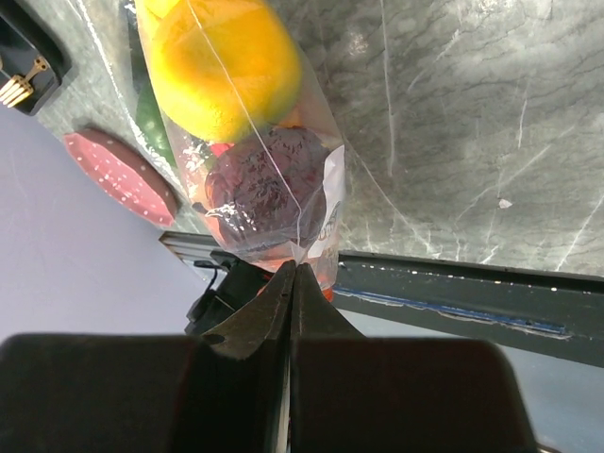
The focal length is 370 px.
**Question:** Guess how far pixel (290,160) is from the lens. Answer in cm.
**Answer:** About 17.8cm

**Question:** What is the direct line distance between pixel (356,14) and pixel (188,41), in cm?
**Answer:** About 9.0cm

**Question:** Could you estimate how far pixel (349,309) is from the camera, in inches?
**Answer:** About 21.0in

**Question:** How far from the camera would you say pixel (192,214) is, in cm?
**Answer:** About 58.3cm

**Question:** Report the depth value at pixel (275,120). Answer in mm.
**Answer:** About 182mm

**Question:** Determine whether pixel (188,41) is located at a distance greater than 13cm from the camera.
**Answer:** Yes

